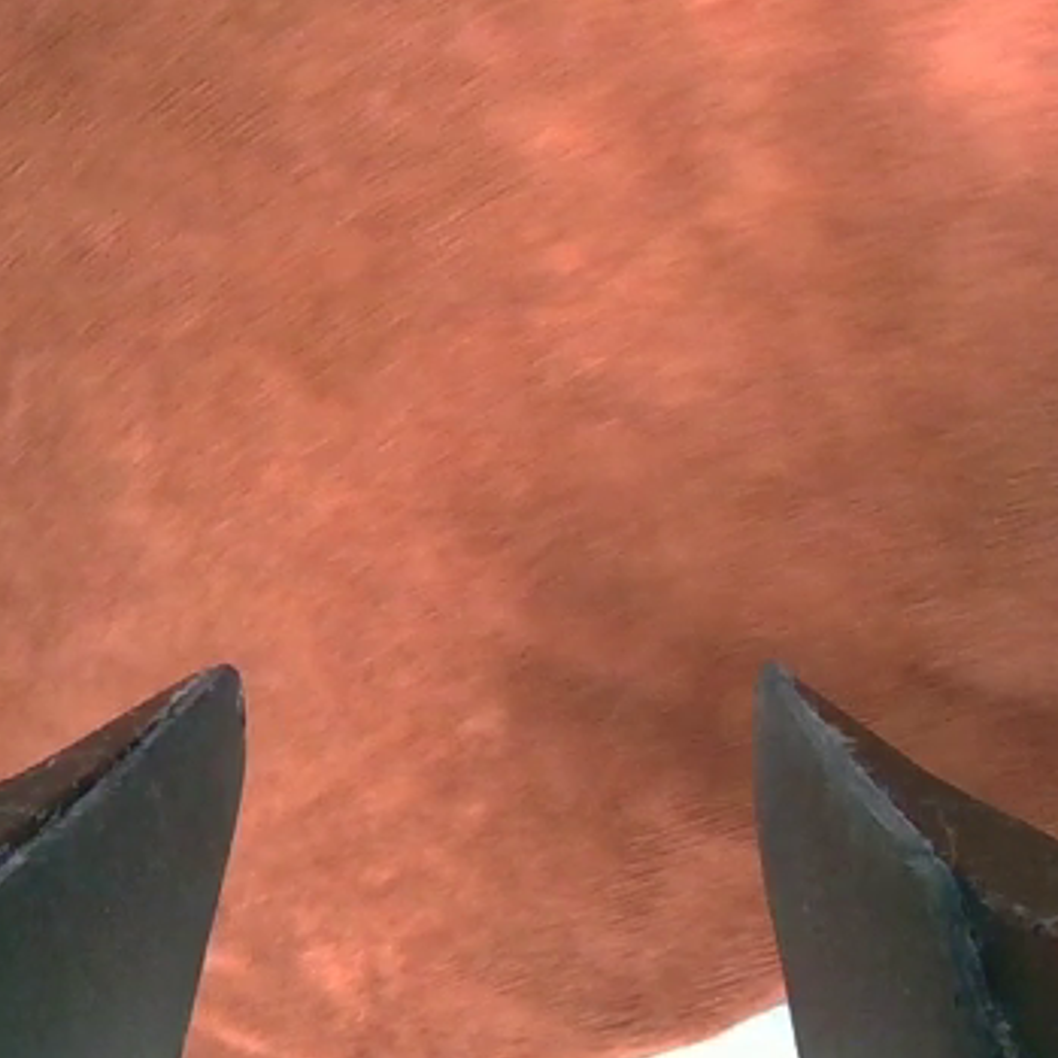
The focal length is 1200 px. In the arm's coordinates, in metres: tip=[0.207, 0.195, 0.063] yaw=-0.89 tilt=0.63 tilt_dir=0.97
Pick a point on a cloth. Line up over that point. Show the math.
Cloth: pixel (498, 289)
Going straight down, the gripper lands at: (572, 575)
Gap right in the image ≈ -0.012 m
Gap up in the image ≈ 0.047 m
Image right, in the arm's axes = (cos(yaw), sin(yaw)) = (cos(-0.89), sin(-0.89)) = (0.629, -0.777)
Image up, in the arm's axes = (-sin(yaw), cos(yaw)) = (0.777, 0.629)
Move = gap right · image right + gap up · image up = -0.012 · (0.629, -0.777) + 0.047 · (0.777, 0.629) = (0.029, 0.039) m
Target = tip + move = (0.207, 0.195) + (0.029, 0.039) = (0.236, 0.234) m
Length of the move = √(0.029² + 0.039²) = 0.049 m
Lined up before the move (within 0.02 m)? 0.049 ≥ 0.02, so no
